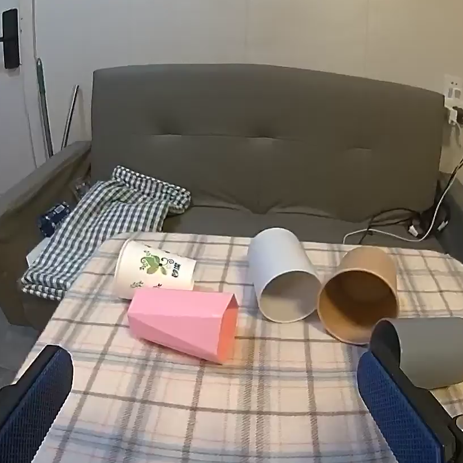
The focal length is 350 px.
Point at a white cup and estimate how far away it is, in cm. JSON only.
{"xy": [143, 265], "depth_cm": 36.1}
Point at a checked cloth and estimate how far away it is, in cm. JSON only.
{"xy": [130, 202], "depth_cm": 95.7}
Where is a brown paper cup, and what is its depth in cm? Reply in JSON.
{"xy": [357, 296], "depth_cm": 38.8}
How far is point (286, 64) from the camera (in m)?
0.974
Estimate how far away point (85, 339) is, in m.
0.339
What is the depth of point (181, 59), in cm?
101.5
